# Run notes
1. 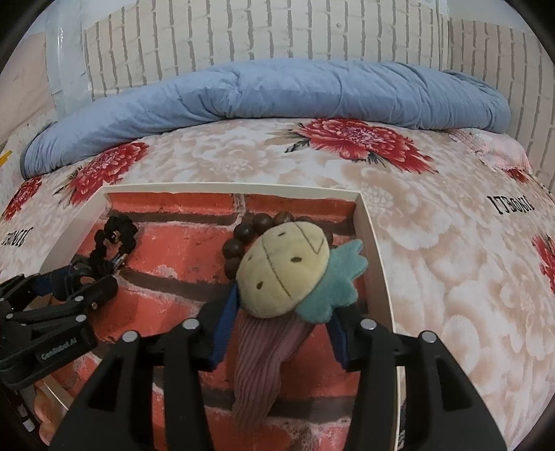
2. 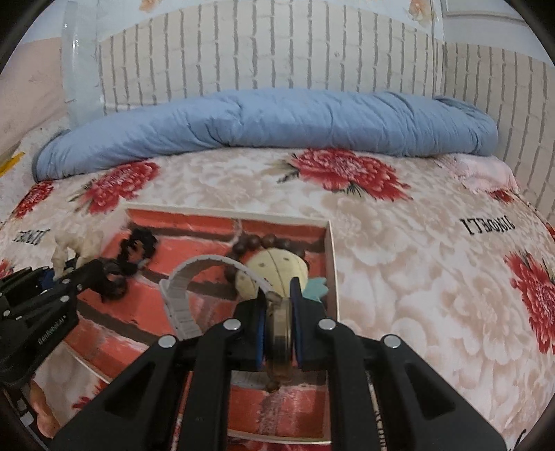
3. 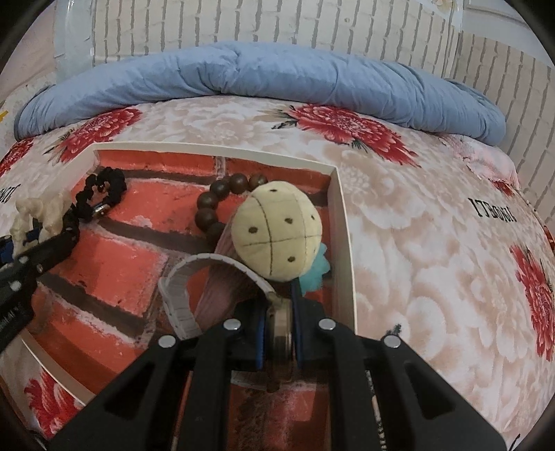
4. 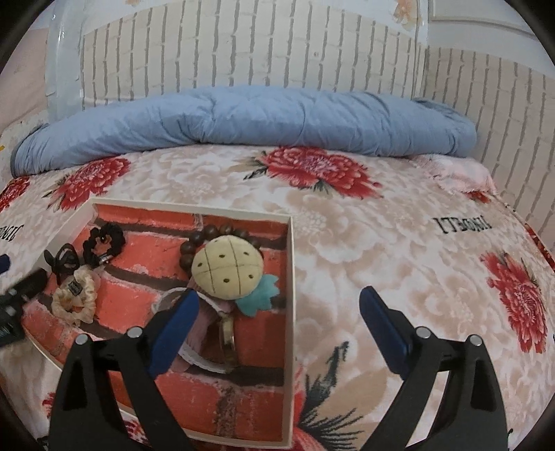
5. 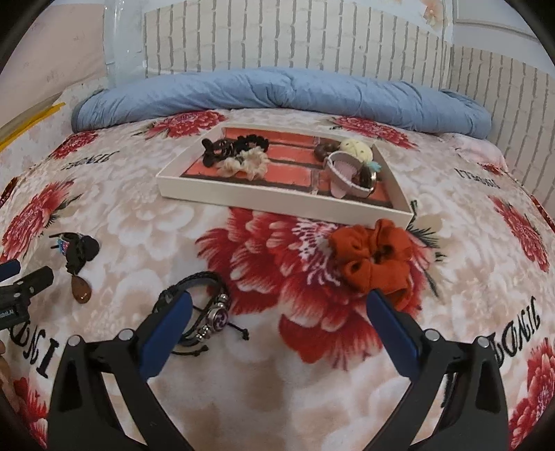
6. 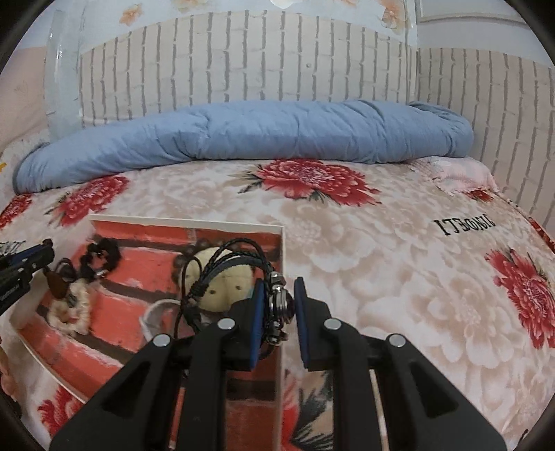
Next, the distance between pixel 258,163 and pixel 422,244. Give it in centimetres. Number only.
42.4
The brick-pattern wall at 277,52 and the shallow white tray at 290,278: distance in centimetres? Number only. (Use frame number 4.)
95.0
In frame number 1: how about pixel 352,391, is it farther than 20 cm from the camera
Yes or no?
No
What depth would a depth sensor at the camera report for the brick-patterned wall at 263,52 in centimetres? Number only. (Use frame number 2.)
68.8
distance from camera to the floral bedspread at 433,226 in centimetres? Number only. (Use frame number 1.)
19.1
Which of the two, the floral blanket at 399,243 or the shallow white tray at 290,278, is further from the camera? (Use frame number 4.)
floral blanket
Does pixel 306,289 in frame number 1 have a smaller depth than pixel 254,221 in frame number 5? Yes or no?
Yes
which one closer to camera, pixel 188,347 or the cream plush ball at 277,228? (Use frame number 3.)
pixel 188,347
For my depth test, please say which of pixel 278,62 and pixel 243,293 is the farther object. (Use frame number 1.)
pixel 278,62
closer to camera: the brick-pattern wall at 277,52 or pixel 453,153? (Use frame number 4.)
pixel 453,153
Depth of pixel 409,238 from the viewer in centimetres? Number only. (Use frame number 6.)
28.5
